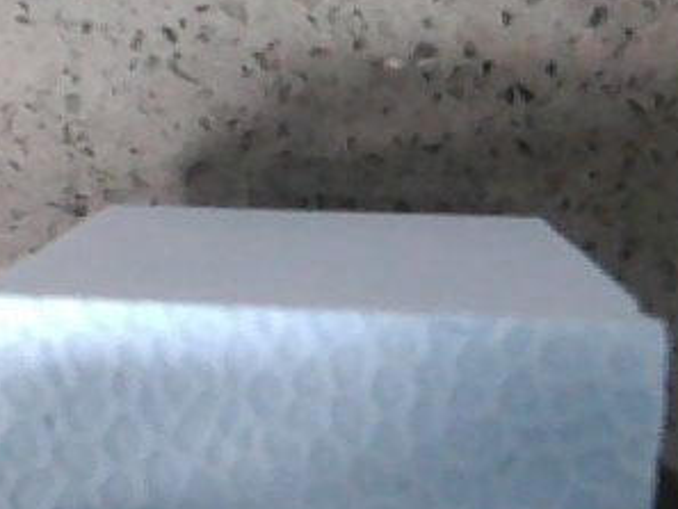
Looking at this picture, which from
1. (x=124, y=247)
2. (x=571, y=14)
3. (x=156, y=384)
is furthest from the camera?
(x=571, y=14)

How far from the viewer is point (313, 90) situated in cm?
16.3

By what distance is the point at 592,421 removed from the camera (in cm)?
9.4

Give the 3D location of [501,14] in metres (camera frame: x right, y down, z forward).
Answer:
(0.023, -0.034, 0.158)

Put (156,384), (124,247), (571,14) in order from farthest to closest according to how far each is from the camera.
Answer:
(571,14)
(124,247)
(156,384)

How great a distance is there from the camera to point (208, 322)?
0.309 feet

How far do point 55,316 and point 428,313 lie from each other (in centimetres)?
3.1

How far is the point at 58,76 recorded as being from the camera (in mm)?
169

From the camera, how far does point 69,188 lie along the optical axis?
0.560 feet

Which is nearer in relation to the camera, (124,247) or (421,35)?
(124,247)

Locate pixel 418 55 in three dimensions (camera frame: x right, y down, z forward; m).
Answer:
(0.011, -0.028, 0.160)

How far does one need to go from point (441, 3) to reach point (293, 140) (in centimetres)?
2.9

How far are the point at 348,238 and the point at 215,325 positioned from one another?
37 millimetres

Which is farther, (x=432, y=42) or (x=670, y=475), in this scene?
(x=432, y=42)

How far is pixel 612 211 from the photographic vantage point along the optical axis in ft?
0.52

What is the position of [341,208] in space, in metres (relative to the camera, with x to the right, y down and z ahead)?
(0.000, -0.007, 0.164)

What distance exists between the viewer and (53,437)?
9.6 cm

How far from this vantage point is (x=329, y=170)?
164mm

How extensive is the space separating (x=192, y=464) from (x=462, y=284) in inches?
1.17

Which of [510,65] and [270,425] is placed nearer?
[270,425]

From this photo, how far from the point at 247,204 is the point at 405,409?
0.253 feet

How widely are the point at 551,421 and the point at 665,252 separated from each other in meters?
0.07

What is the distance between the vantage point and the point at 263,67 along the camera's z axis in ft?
0.54
